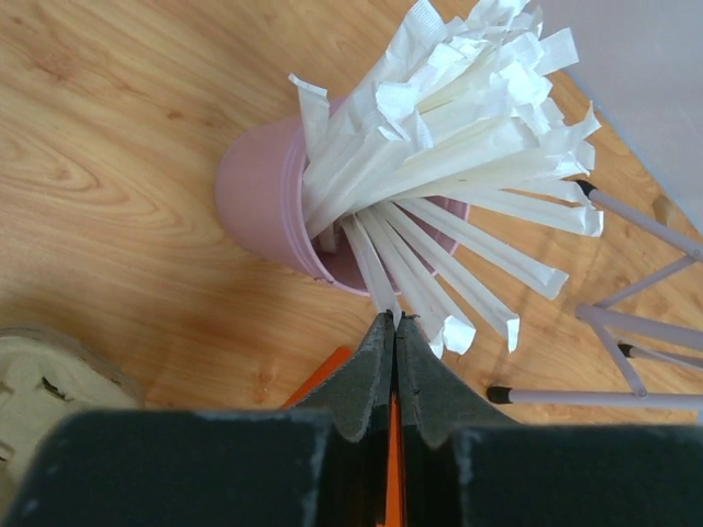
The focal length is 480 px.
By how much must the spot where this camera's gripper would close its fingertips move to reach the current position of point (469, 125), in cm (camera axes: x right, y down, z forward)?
(3.2, -7.3, 3.4)

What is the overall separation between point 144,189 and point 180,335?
0.105 meters

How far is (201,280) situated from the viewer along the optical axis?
1.167ft

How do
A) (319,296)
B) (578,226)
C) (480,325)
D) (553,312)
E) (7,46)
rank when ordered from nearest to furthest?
(578,226) → (7,46) → (319,296) → (480,325) → (553,312)

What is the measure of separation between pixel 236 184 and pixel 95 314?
12.9 cm

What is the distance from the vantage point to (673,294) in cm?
67.8

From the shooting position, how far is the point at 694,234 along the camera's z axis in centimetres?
68.6

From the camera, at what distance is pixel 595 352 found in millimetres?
598

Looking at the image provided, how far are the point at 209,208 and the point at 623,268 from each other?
0.534 metres

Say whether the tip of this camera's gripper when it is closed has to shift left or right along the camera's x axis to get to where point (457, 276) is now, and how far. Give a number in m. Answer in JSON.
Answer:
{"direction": "right", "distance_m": 0.038}

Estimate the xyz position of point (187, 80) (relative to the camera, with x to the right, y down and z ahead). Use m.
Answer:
(-0.111, -0.124, 0.334)

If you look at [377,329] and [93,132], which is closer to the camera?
[377,329]

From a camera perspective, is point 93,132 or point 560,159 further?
point 93,132

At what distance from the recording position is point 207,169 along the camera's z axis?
348 millimetres

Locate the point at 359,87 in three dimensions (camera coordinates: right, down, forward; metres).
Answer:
(0.003, -0.059, 0.159)

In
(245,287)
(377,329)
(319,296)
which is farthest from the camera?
(319,296)

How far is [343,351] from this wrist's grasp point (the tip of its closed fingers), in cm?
27.5

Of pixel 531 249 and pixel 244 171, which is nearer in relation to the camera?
pixel 244 171

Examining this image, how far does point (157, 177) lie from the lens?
0.334 meters

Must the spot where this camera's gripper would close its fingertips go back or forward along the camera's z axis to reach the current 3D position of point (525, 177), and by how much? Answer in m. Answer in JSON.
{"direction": "forward", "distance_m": 0.045}

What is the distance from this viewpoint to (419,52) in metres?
0.161

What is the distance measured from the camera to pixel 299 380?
40.2cm

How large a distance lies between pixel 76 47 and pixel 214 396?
250mm

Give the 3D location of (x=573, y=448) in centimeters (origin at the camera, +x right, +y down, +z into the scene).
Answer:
(1.5, 1.3, 3.1)

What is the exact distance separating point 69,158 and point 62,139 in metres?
0.011

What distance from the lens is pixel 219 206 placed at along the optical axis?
0.347 meters

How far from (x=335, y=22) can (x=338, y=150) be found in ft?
0.809
